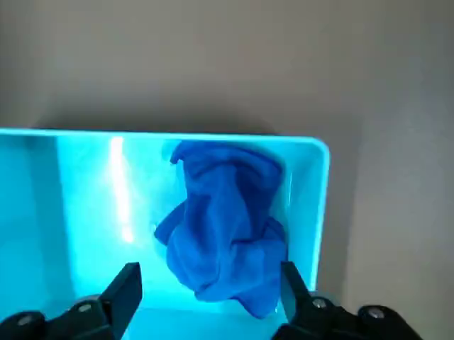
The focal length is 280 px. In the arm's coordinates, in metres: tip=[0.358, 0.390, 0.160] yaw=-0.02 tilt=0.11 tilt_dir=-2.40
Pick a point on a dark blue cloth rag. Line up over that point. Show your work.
Dark blue cloth rag: pixel (224, 242)
Going straight down, the gripper lands at: (228, 209)
Error right in the picture ≈ -0.001 m
Error up in the picture ≈ -0.027 m
Picture right, in the arm's axes = (cos(yaw), sin(yaw)) = (cos(-0.02), sin(-0.02)) = (1.000, -0.020)
Picture up, in the arm's axes = (-sin(yaw), cos(yaw)) = (0.020, 1.000)
Move = error right × picture right + error up × picture up = -0.001 × (1.000, -0.020) + (-0.027) × (0.020, 1.000) = (-0.002, -0.027) m
Target = tip + move = (0.358, 0.390) + (-0.002, -0.027) = (0.356, 0.363) m
Distance to move = √((-0.002)² + (-0.027)²) = 0.027 m
Lined up already (within 0.02 m)? 0.027 ≥ 0.02, so no
